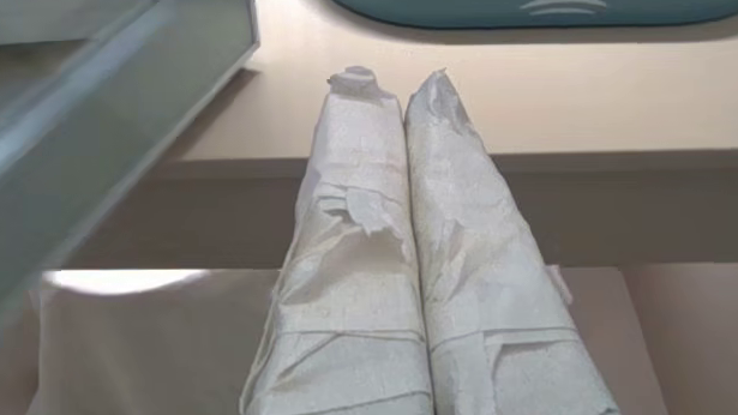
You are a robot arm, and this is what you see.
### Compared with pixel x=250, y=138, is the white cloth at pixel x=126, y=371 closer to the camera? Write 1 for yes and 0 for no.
0

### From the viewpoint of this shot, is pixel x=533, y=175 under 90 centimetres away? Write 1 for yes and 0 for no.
1

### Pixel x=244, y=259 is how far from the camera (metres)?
0.501 metres

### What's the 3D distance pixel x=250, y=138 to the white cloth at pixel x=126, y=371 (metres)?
0.394 metres

